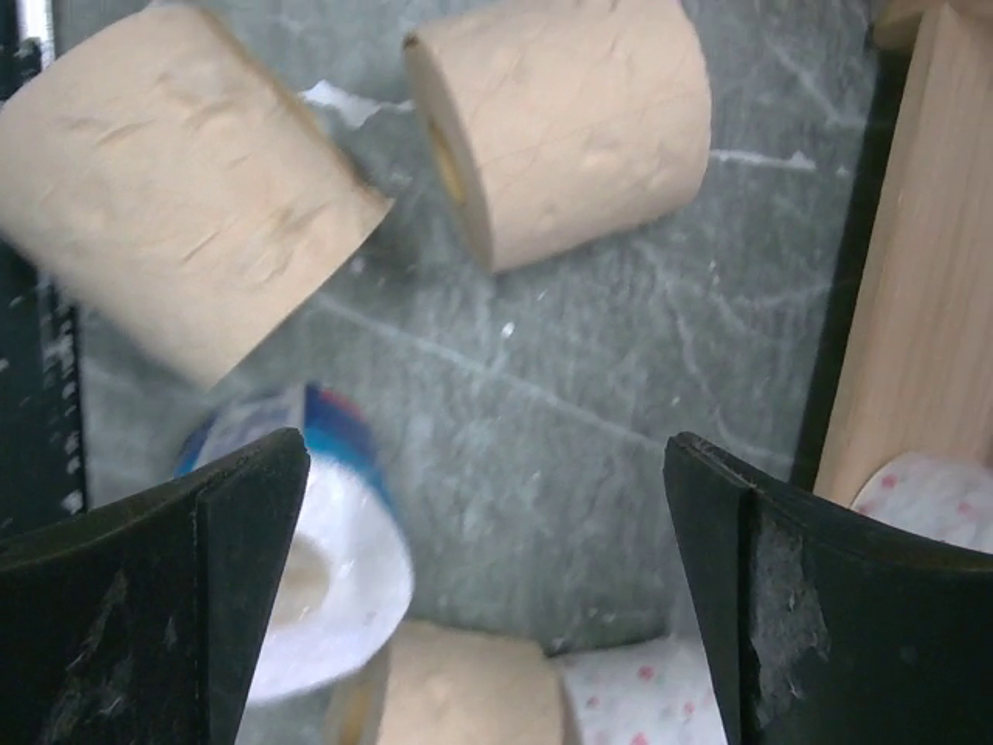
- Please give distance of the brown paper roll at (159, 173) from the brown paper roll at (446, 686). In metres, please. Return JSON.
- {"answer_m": 0.272}
